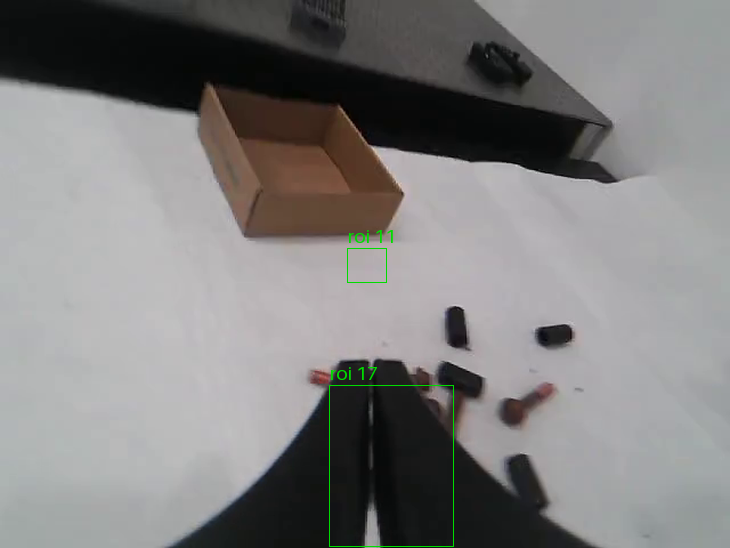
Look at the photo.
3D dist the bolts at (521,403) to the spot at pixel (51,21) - 53.3 centimeters
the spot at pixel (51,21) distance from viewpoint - 52.8 centimeters
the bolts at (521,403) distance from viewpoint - 41.9 centimeters
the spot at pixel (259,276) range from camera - 43.0 centimeters
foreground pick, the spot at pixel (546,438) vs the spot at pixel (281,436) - The spot at pixel (281,436)
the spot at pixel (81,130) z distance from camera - 47.1 centimeters
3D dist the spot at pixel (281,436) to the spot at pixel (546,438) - 20.2 centimeters
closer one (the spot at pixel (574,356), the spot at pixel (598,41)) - The spot at pixel (574,356)
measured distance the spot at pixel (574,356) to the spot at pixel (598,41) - 69.8 centimeters
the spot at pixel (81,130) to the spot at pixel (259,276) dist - 19.9 centimeters
